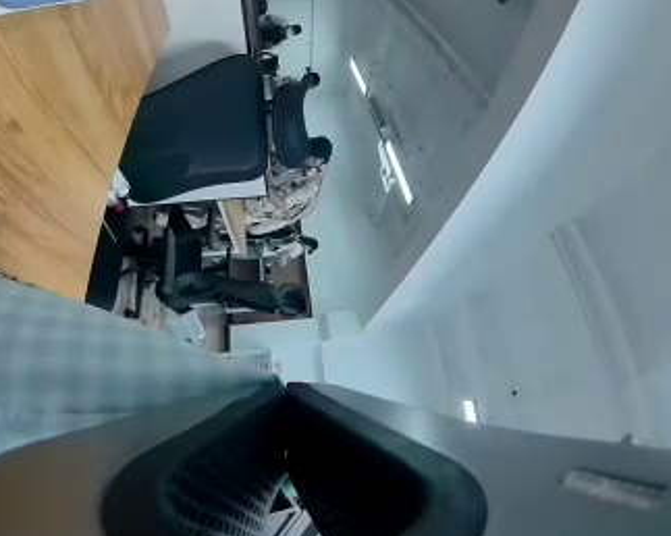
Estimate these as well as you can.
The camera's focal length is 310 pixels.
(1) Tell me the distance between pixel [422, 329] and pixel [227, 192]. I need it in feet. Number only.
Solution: 12.8
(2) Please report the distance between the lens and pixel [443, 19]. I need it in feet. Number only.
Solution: 10.3
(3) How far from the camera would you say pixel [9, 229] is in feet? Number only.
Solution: 0.7
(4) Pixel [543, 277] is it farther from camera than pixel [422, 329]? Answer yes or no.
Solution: No.
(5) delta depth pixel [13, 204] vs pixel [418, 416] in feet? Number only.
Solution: 0.4
